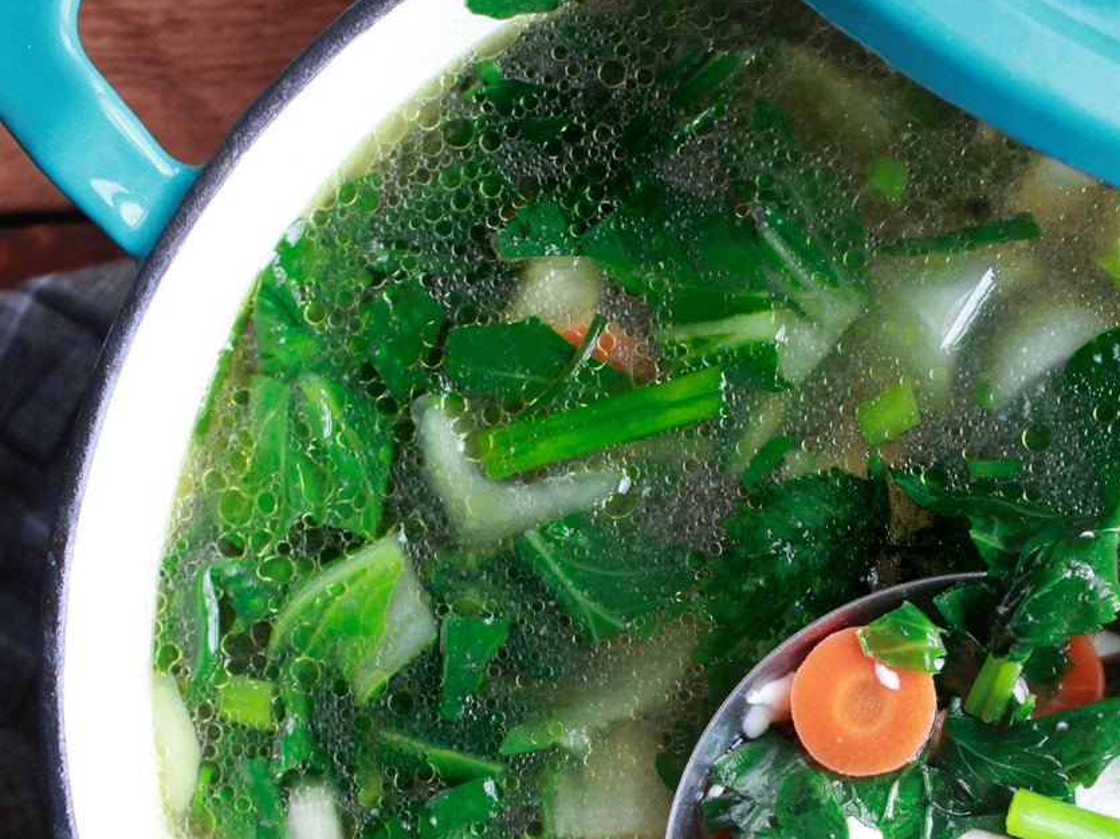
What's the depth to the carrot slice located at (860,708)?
roughly 35.7 cm

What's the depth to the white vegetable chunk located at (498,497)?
roughly 37.2 cm

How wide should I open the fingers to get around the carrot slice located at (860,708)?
roughly 2.2 cm

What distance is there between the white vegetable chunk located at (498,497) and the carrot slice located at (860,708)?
roughly 6.9 cm

